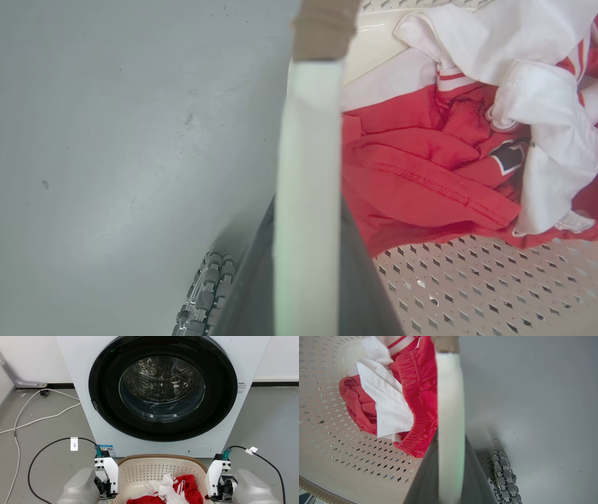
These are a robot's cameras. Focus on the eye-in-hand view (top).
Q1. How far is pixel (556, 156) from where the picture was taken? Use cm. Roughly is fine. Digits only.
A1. 18

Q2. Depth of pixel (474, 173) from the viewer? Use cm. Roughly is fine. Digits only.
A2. 20

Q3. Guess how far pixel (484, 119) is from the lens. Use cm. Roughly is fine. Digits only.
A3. 21

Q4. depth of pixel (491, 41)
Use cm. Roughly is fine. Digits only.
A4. 19

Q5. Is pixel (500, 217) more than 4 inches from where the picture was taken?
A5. Yes

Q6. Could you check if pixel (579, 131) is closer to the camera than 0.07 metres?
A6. No

